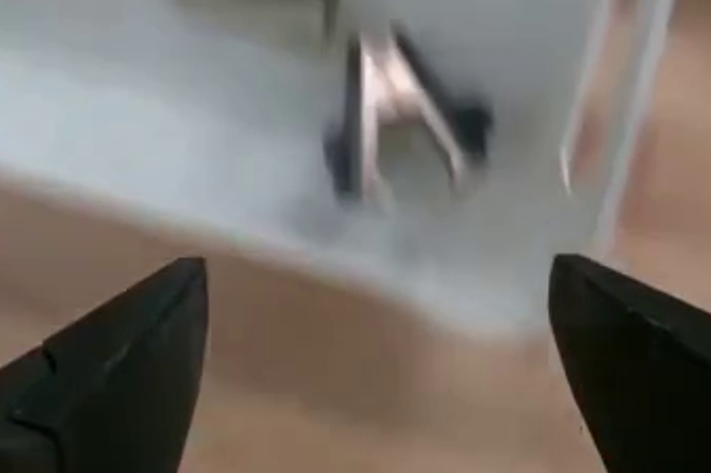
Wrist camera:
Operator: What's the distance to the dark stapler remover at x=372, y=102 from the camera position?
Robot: 0.21 m
